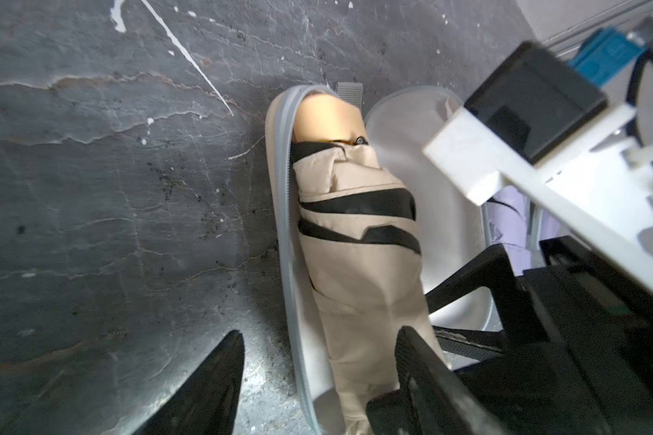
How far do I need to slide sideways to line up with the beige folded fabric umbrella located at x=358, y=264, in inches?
About 0.6 in right.
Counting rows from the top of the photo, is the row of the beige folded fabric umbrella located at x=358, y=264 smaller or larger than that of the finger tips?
The row number is smaller for the beige folded fabric umbrella located at x=358, y=264.
